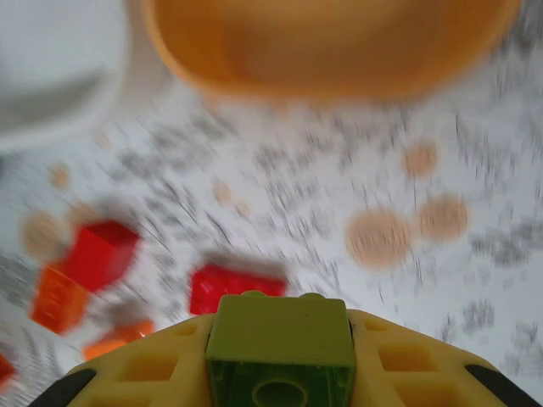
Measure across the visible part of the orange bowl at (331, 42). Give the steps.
True span ≈ 14.2 cm
Opposite edges: (159, 52), (485, 52)
Span in pixels = 485 - 159 = 326 px
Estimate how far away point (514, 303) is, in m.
0.197
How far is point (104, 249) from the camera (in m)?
0.217
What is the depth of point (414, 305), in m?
0.210
